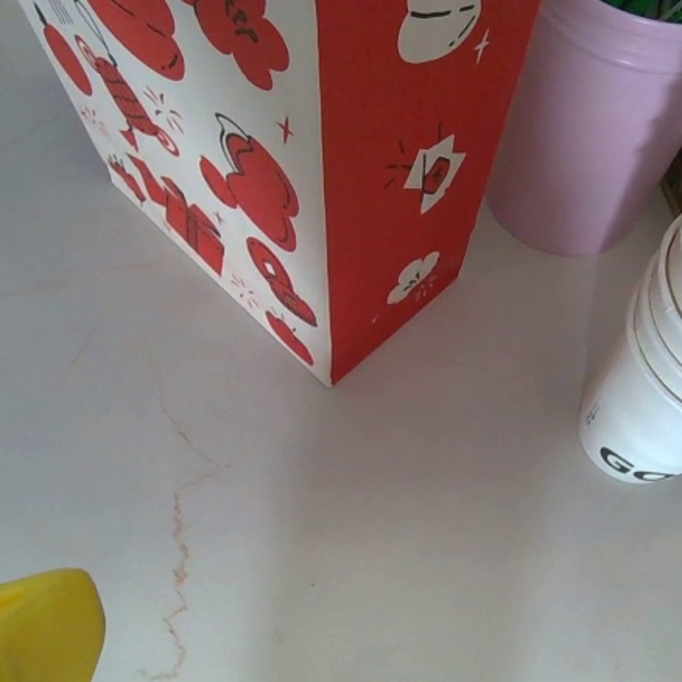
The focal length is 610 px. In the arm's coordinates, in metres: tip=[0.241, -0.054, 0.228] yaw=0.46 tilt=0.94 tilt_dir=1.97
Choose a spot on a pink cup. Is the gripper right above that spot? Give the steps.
Pink cup: pixel (618, 84)
Where the gripper would land: (372, 662)
Offset right in the image ≈ 0.108 m
Offset up in the image ≈ 0.236 m
Image right, in the arm's axes = (cos(yaw), sin(yaw)) = (cos(0.46), sin(0.46)) = (0.896, 0.444)
Image up, in the arm's axes = (-sin(yaw), cos(yaw)) = (-0.444, 0.896)
Move = offset right × image right + offset up × image up = 0.108 × (0.896, 0.444) + 0.236 × (-0.444, 0.896) = (-0.008, 0.259) m
New position = tip + move = (0.241, -0.054) + (-0.008, 0.259) = (0.233, 0.205) m
Length of the move = √((-0.008)² + 0.259²) = 0.259 m
Lined up (within 0.02 m)? 0.259 ≥ 0.02, so no
